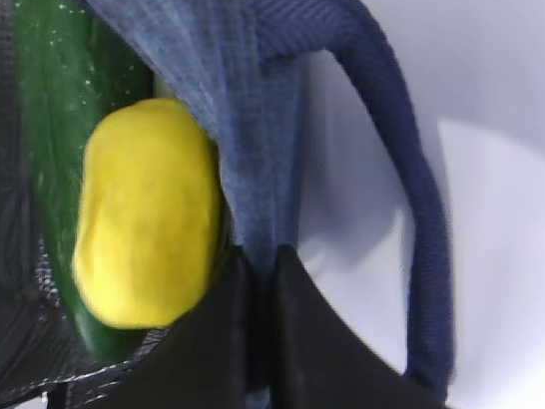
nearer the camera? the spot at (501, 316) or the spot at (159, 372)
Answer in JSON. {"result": "spot at (159, 372)"}
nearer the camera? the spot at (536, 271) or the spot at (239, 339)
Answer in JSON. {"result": "spot at (239, 339)"}
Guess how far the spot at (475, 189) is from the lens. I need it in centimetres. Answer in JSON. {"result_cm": 16.6}
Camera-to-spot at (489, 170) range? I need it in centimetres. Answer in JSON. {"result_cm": 16.1}
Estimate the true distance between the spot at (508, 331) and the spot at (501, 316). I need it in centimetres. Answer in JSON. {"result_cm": 0.5}
